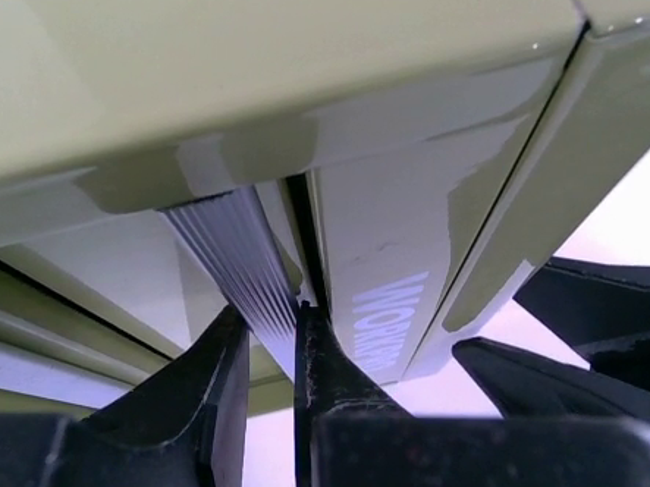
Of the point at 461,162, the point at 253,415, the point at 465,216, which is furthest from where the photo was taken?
the point at 253,415

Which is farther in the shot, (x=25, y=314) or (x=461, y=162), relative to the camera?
(x=25, y=314)

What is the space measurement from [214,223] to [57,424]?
0.152 feet

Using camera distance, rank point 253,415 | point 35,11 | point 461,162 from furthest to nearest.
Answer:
1. point 253,415
2. point 461,162
3. point 35,11

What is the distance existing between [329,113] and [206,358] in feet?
0.19

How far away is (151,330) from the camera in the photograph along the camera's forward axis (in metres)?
0.17

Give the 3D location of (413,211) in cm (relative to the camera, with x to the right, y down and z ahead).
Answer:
(1.4, -0.5, 9.5)

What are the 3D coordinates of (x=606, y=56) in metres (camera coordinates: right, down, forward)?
(0.031, -0.020, 0.064)

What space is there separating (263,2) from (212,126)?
0.01m

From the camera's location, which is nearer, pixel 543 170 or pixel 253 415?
pixel 543 170

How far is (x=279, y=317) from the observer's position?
5.27 inches

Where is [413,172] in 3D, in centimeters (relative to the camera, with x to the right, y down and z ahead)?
(1.2, -1.0, 8.1)

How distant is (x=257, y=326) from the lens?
0.447 feet

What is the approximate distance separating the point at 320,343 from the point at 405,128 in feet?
0.18

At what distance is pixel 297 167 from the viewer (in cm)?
7.0

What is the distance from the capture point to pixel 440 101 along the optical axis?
2.57 inches

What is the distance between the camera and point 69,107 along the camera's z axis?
58mm

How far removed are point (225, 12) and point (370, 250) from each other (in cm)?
5.5

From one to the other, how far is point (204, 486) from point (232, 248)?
35mm

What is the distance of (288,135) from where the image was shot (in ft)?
0.21

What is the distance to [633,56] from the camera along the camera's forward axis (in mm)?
66

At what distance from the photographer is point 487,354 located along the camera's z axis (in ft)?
0.66

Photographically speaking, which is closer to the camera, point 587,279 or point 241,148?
point 241,148
